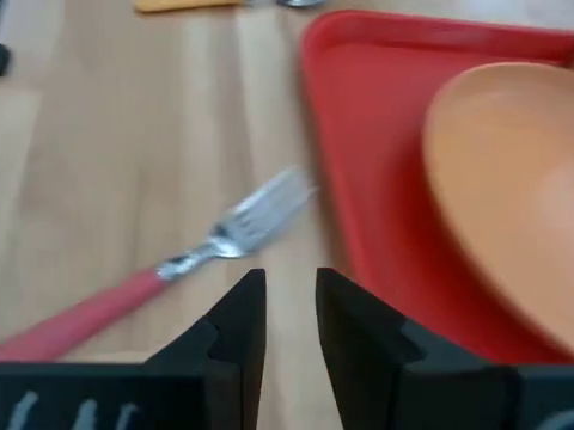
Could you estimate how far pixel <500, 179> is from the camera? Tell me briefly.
Relative to the camera, pixel <500, 179> sits at a depth of 295 millimetres.
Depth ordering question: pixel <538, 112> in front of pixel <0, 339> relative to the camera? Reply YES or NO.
NO
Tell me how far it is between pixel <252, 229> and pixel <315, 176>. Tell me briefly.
Pixel <252, 229> and pixel <315, 176> sit about 65 millimetres from each other.
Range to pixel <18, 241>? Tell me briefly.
The depth of pixel <18, 241> is 193 millimetres.
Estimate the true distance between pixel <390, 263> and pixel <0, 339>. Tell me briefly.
The straight-line distance between pixel <390, 263> and pixel <0, 339> is 212 millimetres.
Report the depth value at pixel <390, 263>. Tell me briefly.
The z-distance from the camera to pixel <390, 263> is 242 millimetres.
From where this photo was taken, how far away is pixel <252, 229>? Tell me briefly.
The range from the camera to pixel <252, 229> is 226 millimetres.
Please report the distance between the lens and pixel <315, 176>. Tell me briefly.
The range from the camera to pixel <315, 176> is 264 millimetres.
